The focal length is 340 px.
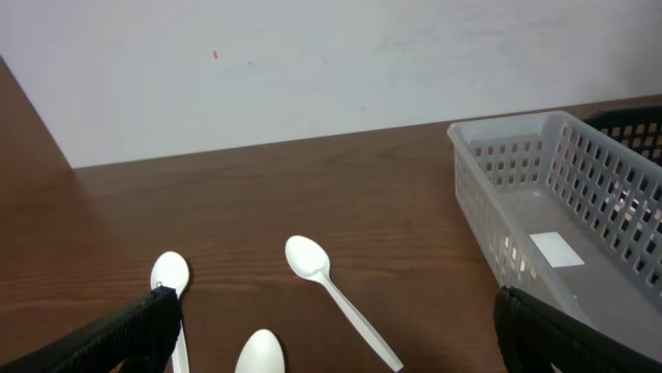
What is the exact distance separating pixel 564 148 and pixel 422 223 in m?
0.162

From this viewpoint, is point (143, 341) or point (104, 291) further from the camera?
point (104, 291)

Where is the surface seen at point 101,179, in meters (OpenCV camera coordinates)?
(-0.401, -0.013, 0.577)

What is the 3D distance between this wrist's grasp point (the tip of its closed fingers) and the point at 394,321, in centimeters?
19.9

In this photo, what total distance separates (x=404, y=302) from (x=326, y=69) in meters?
0.384

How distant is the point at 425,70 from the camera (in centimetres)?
53.5

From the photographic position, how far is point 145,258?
383mm

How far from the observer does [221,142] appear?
1.992 feet

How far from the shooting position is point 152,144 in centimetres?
61.2

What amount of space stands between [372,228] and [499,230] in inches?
5.80

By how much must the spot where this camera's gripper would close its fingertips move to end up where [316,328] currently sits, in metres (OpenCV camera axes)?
(-0.013, 0.083, 0.180)

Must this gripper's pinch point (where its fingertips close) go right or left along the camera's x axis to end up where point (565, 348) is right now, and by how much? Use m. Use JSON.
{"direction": "right", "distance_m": 0.048}

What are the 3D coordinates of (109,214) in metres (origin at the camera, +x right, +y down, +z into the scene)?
(-0.319, 0.040, 0.474)

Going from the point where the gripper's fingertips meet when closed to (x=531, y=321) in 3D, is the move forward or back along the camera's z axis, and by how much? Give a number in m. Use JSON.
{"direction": "back", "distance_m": 0.017}

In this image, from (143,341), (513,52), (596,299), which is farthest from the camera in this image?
(513,52)

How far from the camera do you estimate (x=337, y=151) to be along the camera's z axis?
548 mm

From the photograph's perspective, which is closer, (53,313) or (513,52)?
(53,313)

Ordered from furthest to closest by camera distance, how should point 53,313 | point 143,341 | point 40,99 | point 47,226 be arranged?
point 40,99
point 47,226
point 53,313
point 143,341

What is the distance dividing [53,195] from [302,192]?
1.430 feet

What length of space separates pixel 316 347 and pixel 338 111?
15.86 inches

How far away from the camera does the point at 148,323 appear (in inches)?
3.17

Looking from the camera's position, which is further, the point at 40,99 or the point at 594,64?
the point at 40,99

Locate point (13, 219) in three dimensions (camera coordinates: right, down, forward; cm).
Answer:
(-47.9, 4.8, 49.9)

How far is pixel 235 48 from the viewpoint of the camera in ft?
1.698

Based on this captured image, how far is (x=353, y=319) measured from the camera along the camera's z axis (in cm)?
27.8

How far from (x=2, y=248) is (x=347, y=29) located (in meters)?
0.559

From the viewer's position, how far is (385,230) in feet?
1.206
